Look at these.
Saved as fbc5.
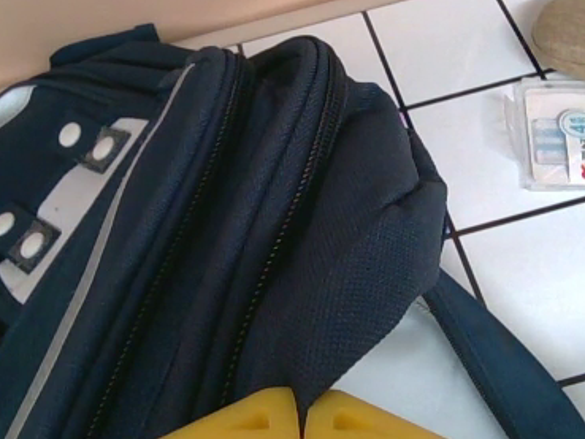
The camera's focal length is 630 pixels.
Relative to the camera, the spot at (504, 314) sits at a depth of 36 centimetres.
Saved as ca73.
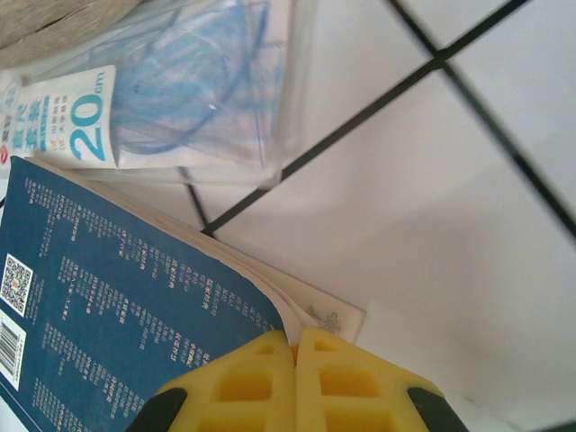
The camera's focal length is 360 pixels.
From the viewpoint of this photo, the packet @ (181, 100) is 15 centimetres away.
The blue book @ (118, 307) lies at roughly 14 centimetres from the camera.
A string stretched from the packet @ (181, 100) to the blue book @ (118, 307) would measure 9 centimetres.
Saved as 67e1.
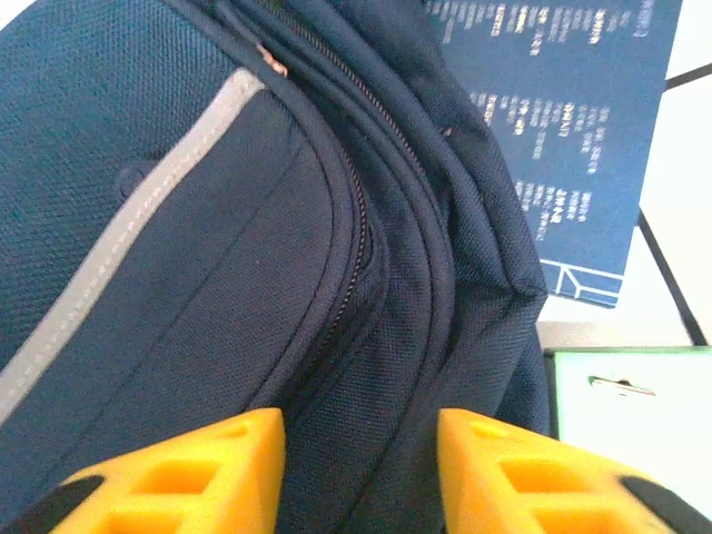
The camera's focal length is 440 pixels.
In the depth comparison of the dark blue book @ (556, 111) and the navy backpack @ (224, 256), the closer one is the navy backpack.
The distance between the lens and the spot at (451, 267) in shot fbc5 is 38 centimetres.
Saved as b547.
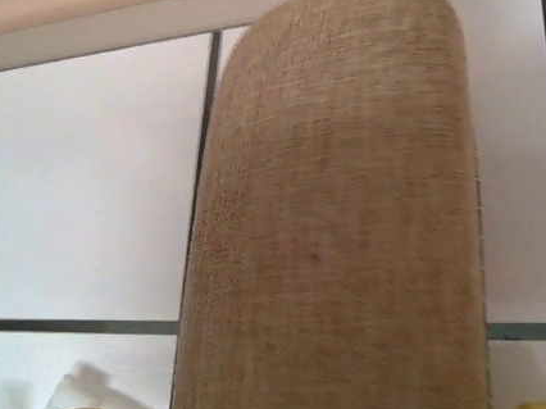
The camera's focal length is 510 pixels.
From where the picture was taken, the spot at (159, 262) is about 15 centimetres away.
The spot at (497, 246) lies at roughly 12 centimetres from the camera.
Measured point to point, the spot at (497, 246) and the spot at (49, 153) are 15 centimetres apart.
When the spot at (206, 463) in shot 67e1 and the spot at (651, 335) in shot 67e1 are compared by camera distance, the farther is the spot at (651, 335) in shot 67e1.
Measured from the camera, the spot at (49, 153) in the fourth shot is 18 centimetres away.
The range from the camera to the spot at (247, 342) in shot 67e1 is 11 centimetres.
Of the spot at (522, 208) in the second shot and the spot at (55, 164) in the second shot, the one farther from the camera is the spot at (55, 164) in the second shot.
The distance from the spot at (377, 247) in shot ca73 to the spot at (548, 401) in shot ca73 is 6 centimetres.
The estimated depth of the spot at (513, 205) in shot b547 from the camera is 12 centimetres.
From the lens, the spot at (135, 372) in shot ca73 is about 14 centimetres away.
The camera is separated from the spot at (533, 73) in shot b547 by 13 centimetres.
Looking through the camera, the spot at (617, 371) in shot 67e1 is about 13 centimetres away.
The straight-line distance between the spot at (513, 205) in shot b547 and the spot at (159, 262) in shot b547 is 10 centimetres.
